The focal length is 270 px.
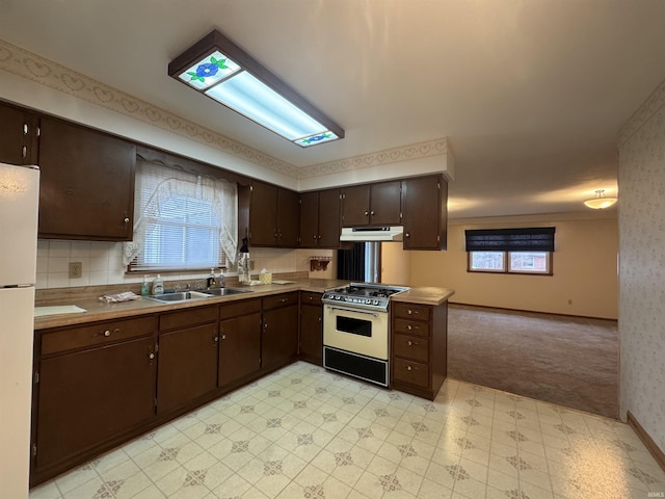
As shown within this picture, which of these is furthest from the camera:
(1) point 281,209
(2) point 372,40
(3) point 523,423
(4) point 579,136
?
(1) point 281,209

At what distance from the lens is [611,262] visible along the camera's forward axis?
600 cm

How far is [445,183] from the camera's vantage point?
293cm

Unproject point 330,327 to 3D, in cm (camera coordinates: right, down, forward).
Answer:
(-2, 86, 299)

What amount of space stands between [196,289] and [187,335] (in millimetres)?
734

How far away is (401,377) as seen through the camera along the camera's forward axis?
258 cm

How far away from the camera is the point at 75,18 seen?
1396 mm

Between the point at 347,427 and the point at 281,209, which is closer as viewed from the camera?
the point at 347,427

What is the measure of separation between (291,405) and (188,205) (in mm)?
2157

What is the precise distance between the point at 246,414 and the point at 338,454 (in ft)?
2.77

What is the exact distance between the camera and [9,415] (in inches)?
43.4

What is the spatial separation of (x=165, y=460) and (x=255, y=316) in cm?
122

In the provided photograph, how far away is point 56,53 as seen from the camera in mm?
1654

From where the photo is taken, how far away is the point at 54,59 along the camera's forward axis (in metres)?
1.71

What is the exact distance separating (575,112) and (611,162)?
5.59 feet

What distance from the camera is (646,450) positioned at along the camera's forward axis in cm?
186

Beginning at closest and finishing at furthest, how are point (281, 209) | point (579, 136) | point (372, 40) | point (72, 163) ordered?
1. point (372, 40)
2. point (72, 163)
3. point (579, 136)
4. point (281, 209)

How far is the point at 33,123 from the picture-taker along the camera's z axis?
169 cm

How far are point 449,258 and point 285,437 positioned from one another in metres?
7.05

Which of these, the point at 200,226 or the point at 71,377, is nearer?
the point at 71,377

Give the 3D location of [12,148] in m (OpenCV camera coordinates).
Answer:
(-1.89, -0.60, 1.61)

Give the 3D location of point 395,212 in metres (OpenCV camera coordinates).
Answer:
(0.71, -0.42, 3.07)

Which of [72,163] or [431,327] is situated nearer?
[72,163]
